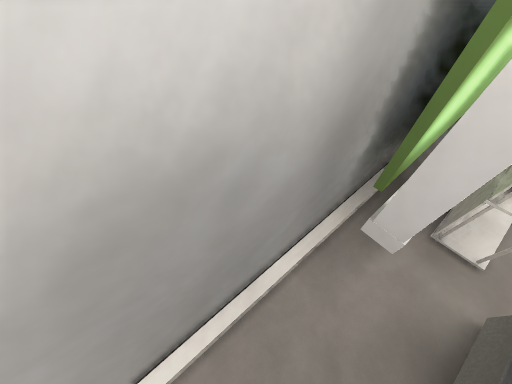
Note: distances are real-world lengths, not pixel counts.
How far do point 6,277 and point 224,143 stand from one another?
0.378 m

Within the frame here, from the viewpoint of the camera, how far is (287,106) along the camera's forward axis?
1.432ft

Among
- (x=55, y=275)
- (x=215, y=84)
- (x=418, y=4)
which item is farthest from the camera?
(x=418, y=4)

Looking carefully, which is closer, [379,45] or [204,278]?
[379,45]

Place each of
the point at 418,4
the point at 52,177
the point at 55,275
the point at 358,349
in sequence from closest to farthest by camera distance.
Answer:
the point at 52,177
the point at 55,275
the point at 418,4
the point at 358,349

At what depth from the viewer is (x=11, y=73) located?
0.576ft

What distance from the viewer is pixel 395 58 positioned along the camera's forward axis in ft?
2.046

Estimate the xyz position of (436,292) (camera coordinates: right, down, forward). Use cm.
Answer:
(101.1, 56.3, 110.4)

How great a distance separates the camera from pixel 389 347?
0.977 m

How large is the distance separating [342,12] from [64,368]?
3.394 ft

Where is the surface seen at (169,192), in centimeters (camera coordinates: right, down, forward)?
(-16.3, 0.1, 37.2)

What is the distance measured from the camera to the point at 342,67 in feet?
1.566

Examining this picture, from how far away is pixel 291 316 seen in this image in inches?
42.54

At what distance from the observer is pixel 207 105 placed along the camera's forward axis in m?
0.314

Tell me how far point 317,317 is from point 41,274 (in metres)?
1.155

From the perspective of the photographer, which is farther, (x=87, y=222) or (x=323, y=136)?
(x=323, y=136)

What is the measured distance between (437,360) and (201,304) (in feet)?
3.765

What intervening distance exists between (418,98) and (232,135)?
4.047ft

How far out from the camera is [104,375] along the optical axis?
0.682 metres

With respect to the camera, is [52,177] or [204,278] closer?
[52,177]

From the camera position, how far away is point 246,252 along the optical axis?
0.835 meters

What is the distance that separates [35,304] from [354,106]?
89.7 centimetres

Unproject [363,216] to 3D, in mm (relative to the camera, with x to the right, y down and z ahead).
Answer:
(770, 176, 1413)
